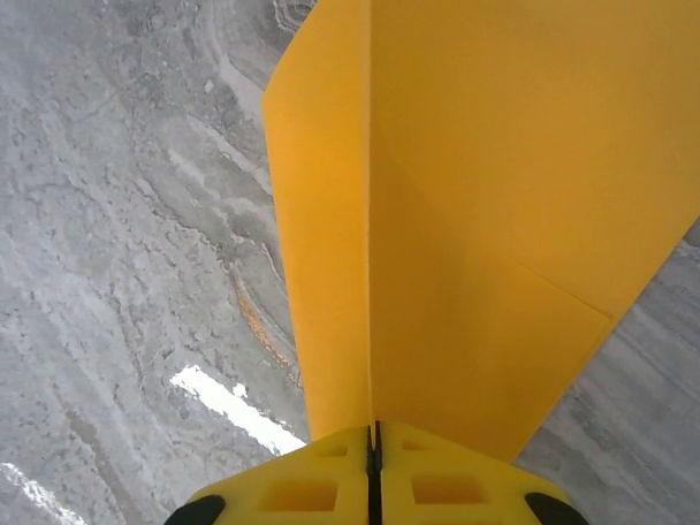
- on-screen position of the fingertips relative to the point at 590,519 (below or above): above
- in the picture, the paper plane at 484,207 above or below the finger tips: above
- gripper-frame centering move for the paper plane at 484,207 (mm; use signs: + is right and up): (23, 45)
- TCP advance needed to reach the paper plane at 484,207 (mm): 23
